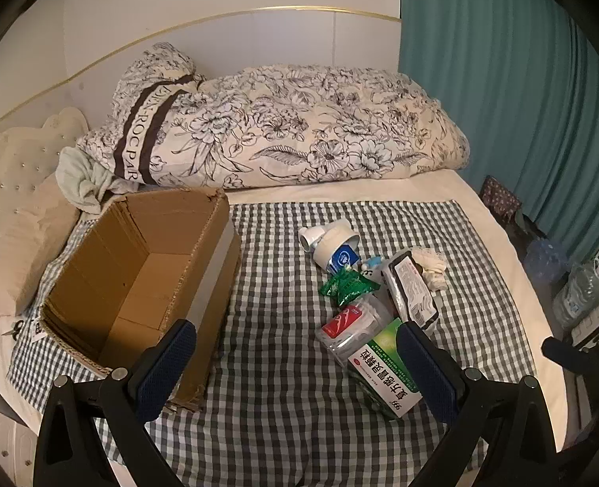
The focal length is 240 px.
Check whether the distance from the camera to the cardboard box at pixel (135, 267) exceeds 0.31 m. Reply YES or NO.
YES
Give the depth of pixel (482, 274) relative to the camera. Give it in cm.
Close to 37.6 cm.
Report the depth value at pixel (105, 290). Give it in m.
Approximately 0.311 m.
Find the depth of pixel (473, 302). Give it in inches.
Looks like 13.5 in.
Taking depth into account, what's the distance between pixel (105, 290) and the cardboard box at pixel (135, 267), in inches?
I get 3.6 in.
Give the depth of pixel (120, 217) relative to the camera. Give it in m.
Estimated at 0.349 m.
